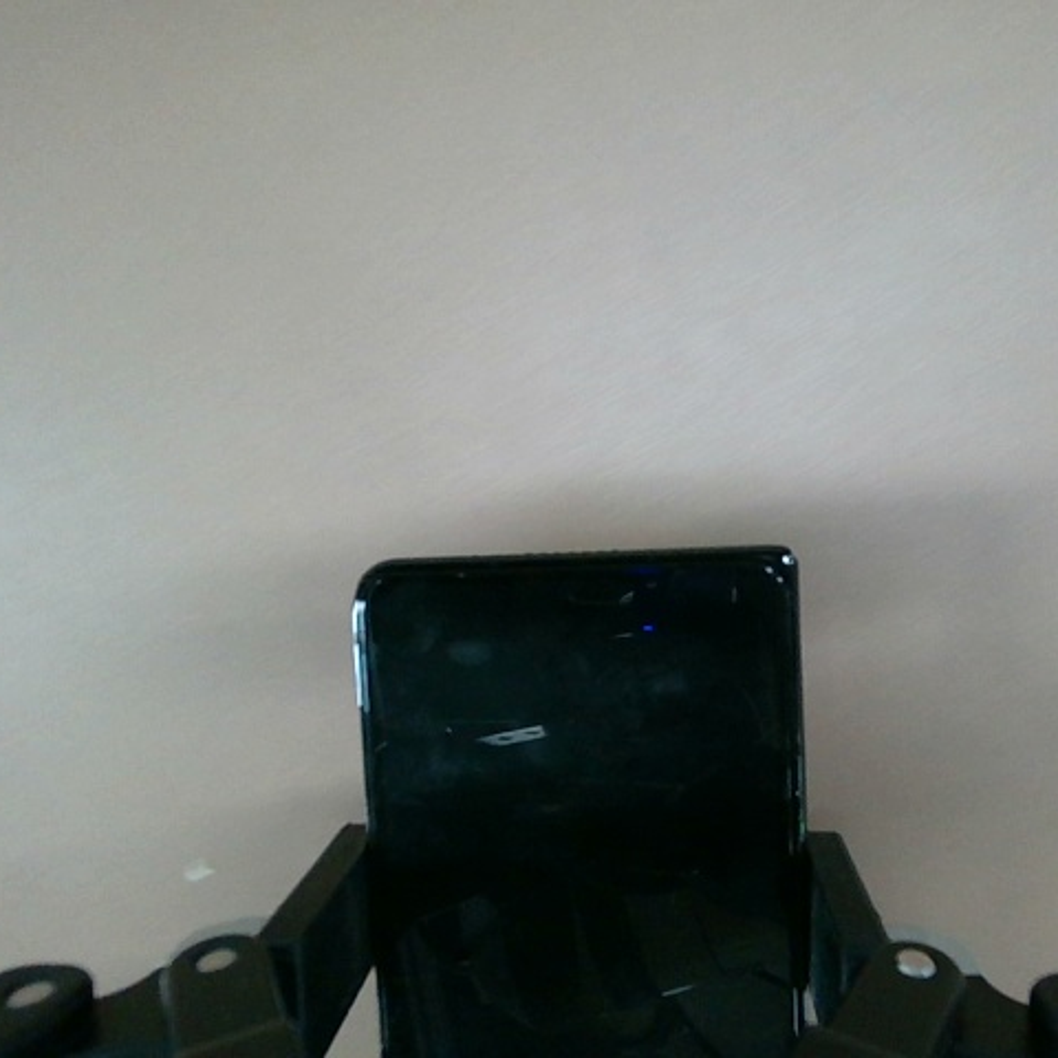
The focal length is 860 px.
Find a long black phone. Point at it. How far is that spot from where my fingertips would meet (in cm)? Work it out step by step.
Where the fingertips would meet: pixel (592, 861), depth ≈ 16.4 cm
Long black phone: pixel (583, 717), depth ≈ 13.5 cm
Forward = object depth - fingertip depth = 13.5 - 16.4 = -2.9 cm
Right of the fingertips ≈ 0.0 cm
Down from the fingertips ≈ -3.4 cm
Total distance = √(forward² + right² + down²) = √((-2.9)² + 0.0² + (-3.4)²) = 4.5 cm
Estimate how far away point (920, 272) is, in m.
0.189
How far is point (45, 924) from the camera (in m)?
0.210
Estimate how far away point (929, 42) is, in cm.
18.4
